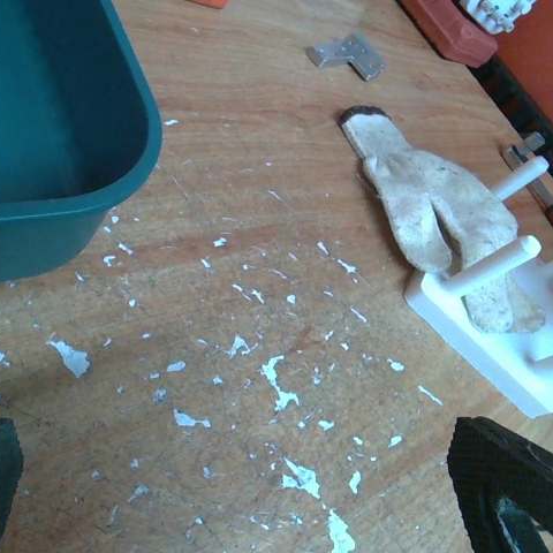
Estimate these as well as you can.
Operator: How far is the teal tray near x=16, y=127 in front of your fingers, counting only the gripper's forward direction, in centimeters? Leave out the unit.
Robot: 14.8
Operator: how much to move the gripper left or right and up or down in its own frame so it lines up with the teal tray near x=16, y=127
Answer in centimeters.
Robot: left: 10.3 and up: 4.7
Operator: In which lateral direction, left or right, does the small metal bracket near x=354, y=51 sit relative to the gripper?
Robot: right
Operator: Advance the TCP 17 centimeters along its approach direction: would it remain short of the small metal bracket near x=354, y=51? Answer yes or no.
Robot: Yes.
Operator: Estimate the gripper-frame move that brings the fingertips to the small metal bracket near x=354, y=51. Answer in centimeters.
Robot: right: 11.2, up: 8.7 and forward: 40.5
